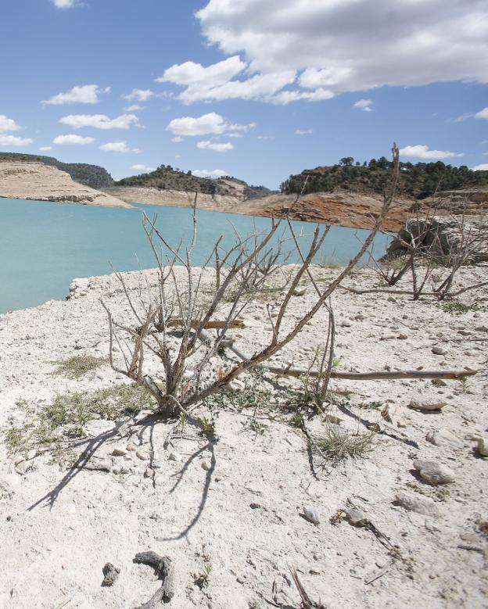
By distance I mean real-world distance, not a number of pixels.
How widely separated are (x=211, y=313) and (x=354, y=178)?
150ft

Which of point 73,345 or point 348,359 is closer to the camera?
point 348,359

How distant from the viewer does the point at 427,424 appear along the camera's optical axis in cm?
248

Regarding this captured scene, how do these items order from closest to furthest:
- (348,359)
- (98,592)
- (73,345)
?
(98,592), (348,359), (73,345)

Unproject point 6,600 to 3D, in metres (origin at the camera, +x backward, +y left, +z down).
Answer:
(-1.49, 0.86, 1.07)

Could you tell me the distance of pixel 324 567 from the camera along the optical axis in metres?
1.55

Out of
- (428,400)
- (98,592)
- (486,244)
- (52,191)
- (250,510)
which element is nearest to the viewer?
(98,592)

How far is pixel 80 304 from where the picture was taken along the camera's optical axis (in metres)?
6.96

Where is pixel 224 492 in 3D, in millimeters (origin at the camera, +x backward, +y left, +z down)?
(-1967, 92, 897)

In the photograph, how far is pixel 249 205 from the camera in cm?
5600

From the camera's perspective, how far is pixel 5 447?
2.29 meters

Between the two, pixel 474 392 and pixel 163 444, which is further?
pixel 474 392

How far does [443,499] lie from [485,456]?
1.46 feet

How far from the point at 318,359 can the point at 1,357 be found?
10.00ft

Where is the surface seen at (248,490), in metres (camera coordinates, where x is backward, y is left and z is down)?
(-1.97, -0.02, 0.89)

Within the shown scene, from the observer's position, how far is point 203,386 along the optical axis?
298 cm

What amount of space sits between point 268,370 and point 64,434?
1486 millimetres

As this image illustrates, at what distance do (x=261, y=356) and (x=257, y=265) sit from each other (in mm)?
543

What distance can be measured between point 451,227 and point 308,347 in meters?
7.68

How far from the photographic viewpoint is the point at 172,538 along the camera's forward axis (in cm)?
172

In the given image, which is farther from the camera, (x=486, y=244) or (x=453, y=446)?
(x=486, y=244)

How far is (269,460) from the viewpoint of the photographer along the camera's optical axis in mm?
2180

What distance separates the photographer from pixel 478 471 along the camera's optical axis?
6.51 ft
